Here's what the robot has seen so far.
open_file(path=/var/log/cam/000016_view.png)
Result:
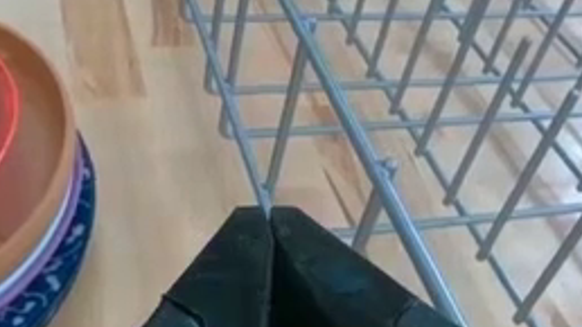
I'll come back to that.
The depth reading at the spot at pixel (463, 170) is 42.2 cm.
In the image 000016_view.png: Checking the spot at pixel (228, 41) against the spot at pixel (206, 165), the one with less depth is the spot at pixel (206, 165).
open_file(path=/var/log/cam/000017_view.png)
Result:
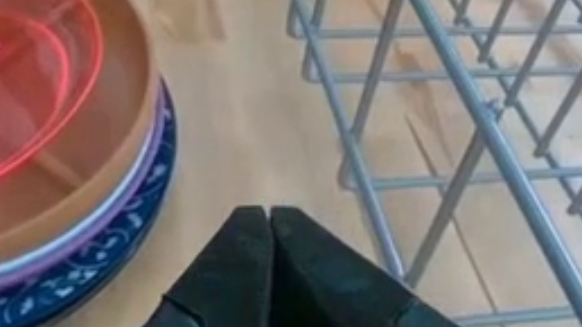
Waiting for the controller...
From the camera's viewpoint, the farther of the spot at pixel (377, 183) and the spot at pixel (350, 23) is the spot at pixel (350, 23).
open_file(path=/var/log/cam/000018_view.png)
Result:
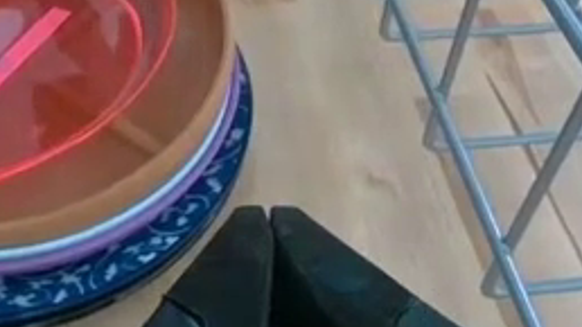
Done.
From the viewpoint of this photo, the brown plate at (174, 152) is 26.8 cm away.
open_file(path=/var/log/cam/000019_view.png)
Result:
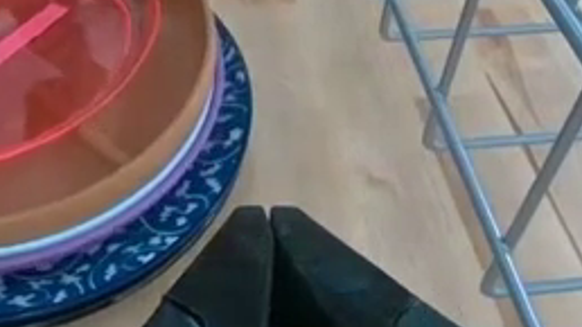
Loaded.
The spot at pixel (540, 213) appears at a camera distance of 34.3 cm.
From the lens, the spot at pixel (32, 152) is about 26.7 cm away.
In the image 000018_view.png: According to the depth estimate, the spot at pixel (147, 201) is 26.6 cm from the camera.
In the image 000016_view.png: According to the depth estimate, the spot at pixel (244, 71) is 46.9 cm from the camera.
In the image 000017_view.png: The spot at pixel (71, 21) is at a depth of 32.6 cm.
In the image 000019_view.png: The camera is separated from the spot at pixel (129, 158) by 27.0 cm.
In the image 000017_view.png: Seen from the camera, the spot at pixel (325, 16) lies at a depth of 45.9 cm.
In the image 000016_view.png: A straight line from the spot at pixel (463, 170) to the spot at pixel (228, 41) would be 17.4 cm long.
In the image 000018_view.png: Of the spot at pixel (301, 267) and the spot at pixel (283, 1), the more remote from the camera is the spot at pixel (283, 1).
